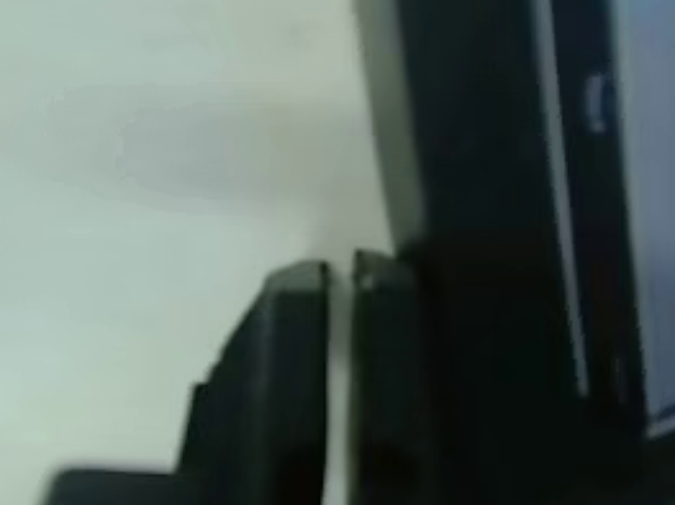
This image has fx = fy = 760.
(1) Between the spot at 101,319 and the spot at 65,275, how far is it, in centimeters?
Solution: 0.8 cm.
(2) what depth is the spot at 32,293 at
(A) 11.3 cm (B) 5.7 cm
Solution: (A) 11.3 cm
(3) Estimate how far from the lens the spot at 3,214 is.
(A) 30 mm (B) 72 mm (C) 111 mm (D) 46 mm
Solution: (C) 111 mm
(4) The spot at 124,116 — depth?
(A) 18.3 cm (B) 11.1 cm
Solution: (B) 11.1 cm
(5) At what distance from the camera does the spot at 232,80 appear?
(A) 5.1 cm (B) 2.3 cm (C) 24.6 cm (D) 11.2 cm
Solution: (D) 11.2 cm
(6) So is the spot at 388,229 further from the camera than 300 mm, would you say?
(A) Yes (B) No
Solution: (B) No
